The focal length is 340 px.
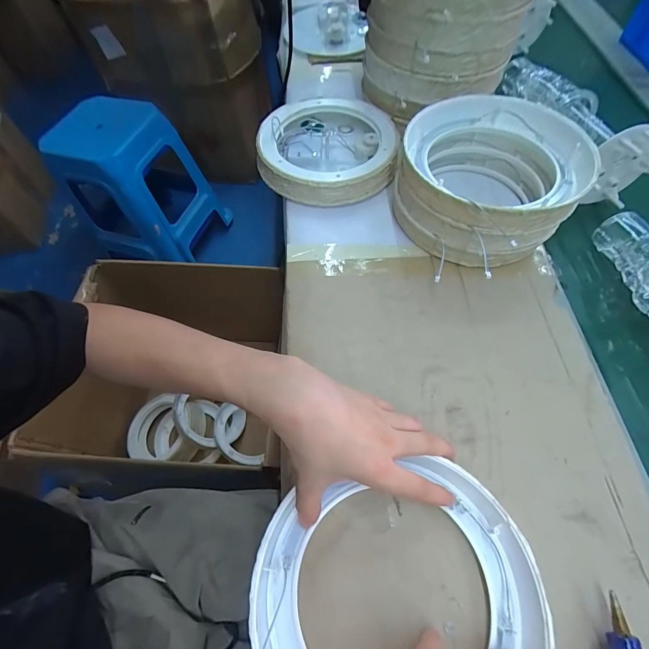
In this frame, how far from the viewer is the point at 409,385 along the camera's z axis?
14.30 inches

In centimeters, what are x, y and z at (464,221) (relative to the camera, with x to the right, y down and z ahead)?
(15.3, -11.2, 37.6)

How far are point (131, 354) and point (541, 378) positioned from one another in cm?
40.4

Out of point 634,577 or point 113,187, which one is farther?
point 113,187

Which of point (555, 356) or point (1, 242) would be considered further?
point (1, 242)

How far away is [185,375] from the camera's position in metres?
0.266

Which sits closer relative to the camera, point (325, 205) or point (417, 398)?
point (417, 398)

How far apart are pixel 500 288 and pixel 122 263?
2.892ft

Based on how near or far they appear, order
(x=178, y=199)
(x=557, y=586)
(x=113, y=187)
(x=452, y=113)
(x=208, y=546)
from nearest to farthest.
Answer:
(x=557, y=586) → (x=208, y=546) → (x=452, y=113) → (x=113, y=187) → (x=178, y=199)

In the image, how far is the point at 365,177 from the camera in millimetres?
463

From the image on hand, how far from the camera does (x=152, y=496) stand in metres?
0.447

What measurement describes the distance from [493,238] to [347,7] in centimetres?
65.9

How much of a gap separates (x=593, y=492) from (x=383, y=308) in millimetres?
267

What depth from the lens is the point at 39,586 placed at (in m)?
0.303

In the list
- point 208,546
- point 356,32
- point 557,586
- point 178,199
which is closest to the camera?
point 557,586

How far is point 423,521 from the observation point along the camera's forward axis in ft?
0.989

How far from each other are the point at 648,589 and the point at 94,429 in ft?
3.984

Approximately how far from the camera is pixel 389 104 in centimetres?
52.3

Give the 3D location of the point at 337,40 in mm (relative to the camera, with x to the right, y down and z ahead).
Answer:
(25, -536, 656)

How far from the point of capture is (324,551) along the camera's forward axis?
29.0 cm

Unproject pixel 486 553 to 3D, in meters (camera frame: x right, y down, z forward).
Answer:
(0.136, 0.192, 0.283)

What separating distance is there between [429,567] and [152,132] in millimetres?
1235

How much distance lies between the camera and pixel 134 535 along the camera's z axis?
363 mm
